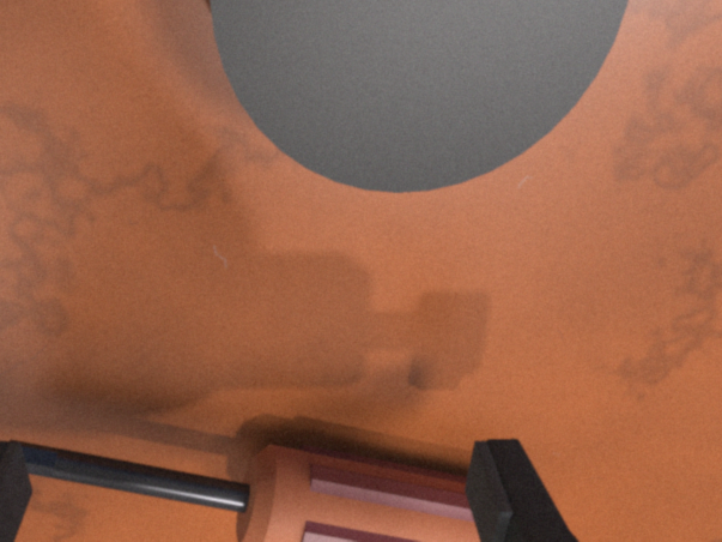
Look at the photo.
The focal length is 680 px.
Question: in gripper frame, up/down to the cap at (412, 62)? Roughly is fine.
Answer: up by 3 inches

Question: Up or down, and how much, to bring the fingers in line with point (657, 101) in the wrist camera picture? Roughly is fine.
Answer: up by 2 inches

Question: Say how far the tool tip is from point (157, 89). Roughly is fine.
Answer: 3 inches

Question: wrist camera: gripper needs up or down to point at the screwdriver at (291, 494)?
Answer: down

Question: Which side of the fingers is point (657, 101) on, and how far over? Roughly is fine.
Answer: right by 3 inches

